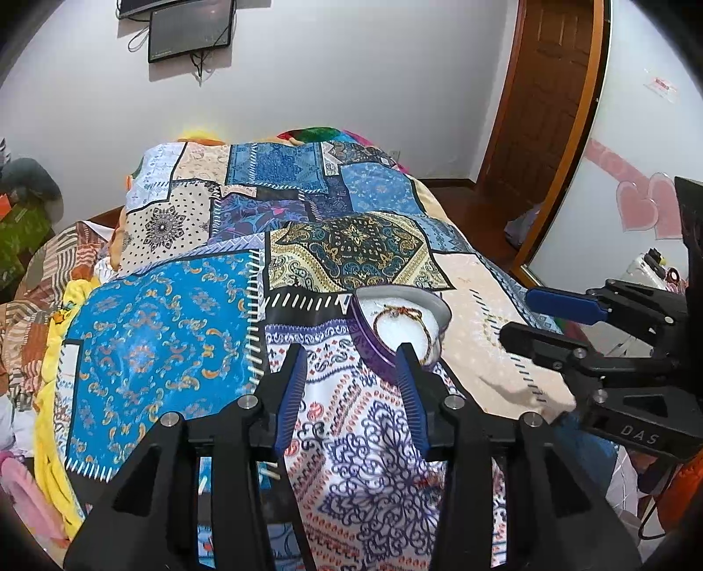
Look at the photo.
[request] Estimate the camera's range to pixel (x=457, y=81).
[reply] 136.6 centimetres
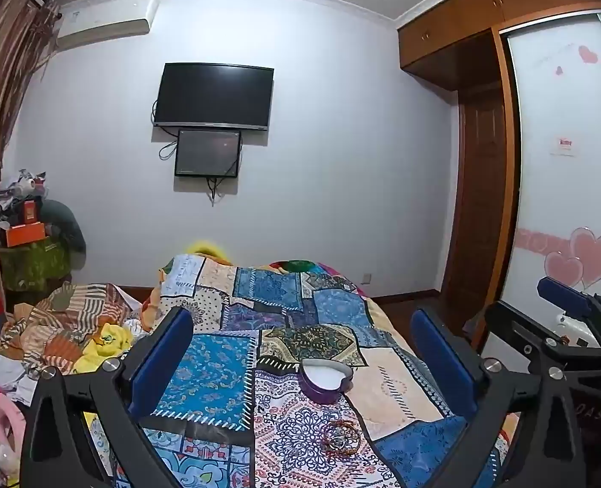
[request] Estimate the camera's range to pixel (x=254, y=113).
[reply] 145.2 centimetres
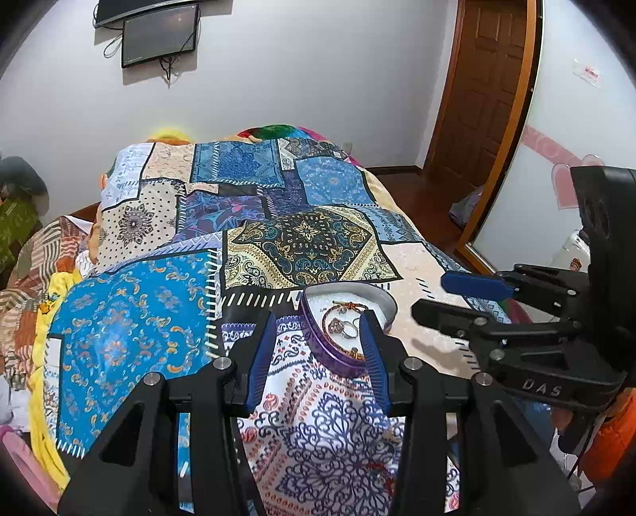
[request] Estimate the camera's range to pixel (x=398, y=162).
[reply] 203.7 centimetres
